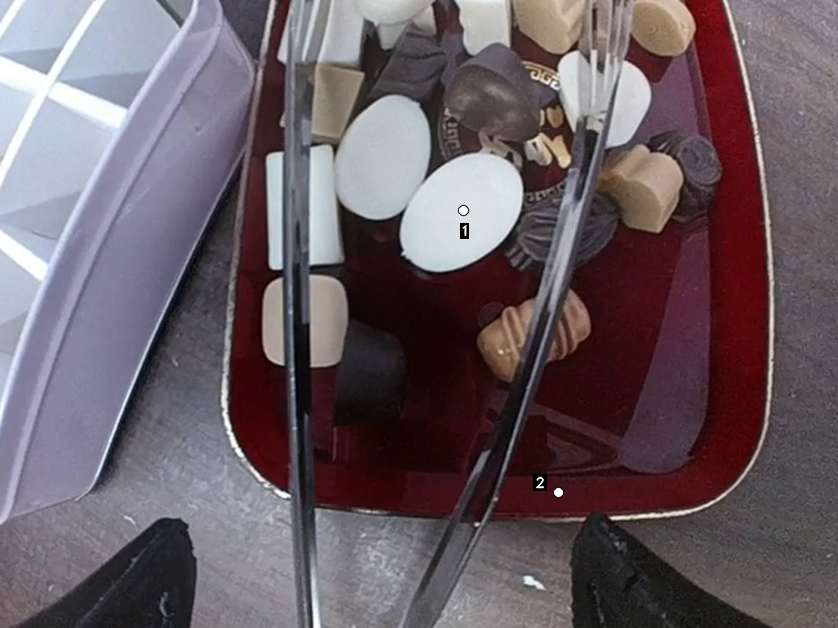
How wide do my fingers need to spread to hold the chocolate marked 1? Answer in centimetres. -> 2.8cm
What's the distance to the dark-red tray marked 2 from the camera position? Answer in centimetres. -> 13.5cm
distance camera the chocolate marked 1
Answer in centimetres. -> 13.9cm
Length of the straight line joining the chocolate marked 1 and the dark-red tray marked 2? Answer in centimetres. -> 8.9cm
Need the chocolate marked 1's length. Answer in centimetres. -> 4.0cm
